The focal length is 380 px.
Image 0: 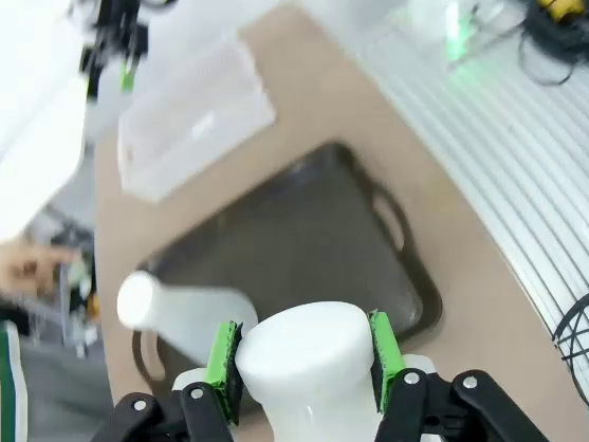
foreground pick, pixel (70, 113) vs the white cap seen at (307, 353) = white cap seen at (307, 353)
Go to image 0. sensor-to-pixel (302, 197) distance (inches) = 20.7
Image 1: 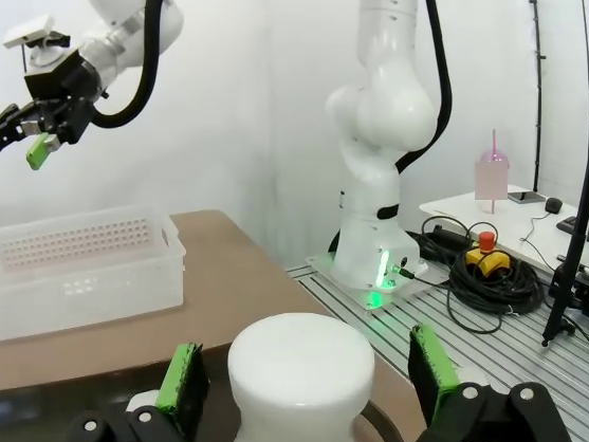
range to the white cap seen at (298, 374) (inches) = 4.6
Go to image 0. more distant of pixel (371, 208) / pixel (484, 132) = pixel (484, 132)
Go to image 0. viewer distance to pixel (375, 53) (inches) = 30.3
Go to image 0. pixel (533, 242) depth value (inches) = 19.3
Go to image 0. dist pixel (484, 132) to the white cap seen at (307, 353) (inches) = 23.7
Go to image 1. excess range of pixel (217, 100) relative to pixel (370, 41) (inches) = 27.4
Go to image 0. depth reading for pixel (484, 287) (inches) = 14.9
